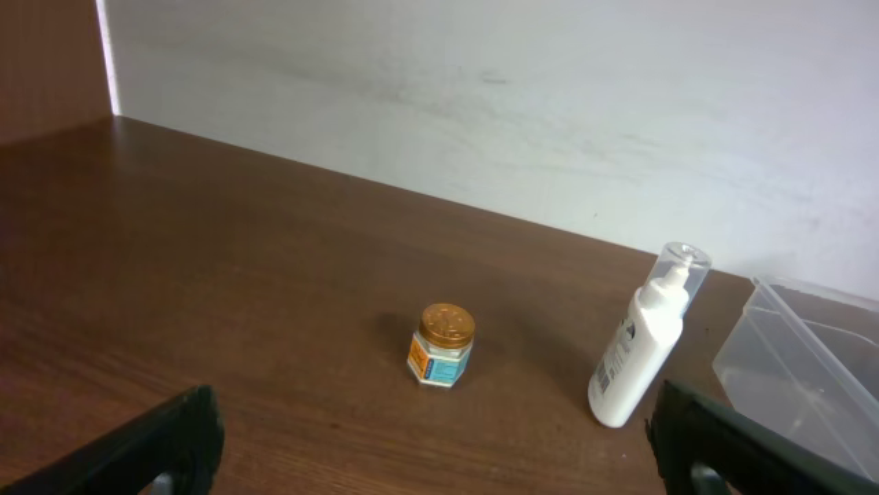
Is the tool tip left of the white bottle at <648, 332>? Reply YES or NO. YES.
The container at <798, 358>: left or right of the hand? right
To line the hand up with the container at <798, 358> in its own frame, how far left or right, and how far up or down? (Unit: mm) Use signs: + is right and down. 249, 132
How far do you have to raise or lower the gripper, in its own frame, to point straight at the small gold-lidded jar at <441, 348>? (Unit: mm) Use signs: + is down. 122
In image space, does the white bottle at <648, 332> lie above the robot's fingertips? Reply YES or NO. YES.
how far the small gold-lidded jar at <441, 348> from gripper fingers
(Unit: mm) 211
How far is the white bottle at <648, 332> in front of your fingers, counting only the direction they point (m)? 0.159
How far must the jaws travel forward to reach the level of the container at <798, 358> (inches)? 6.8
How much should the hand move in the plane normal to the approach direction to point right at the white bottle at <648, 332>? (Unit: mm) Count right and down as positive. 131, 99
